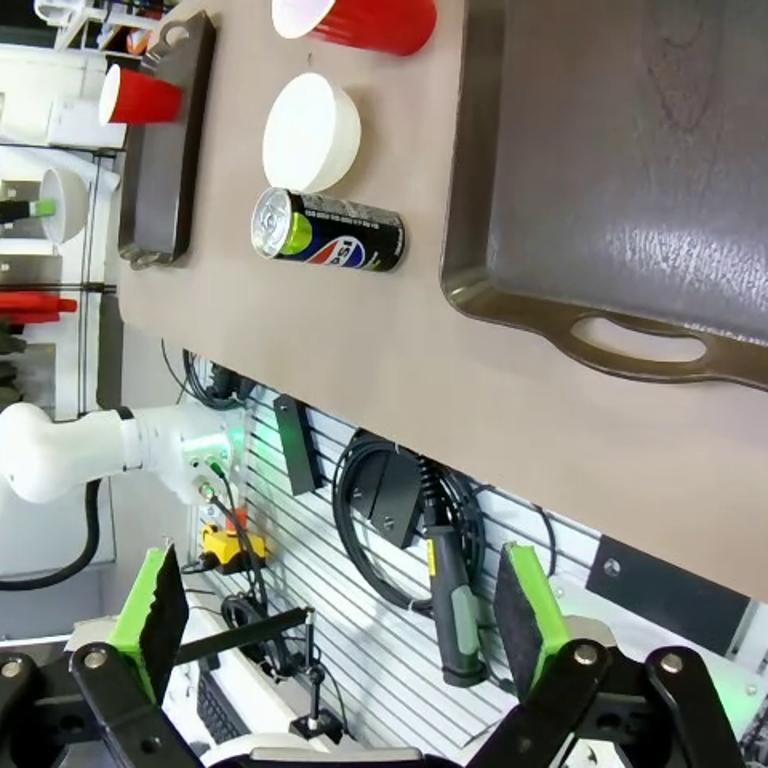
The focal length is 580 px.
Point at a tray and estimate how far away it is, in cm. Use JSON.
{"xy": [647, 160], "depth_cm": 28.3}
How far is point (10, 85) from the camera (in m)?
3.209
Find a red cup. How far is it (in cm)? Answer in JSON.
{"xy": [397, 28], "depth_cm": 39.0}
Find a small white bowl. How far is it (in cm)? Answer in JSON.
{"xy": [312, 132], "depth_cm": 46.0}
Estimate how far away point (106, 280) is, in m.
3.935
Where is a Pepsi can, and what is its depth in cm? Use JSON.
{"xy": [295, 228], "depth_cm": 38.8}
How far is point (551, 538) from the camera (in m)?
0.521
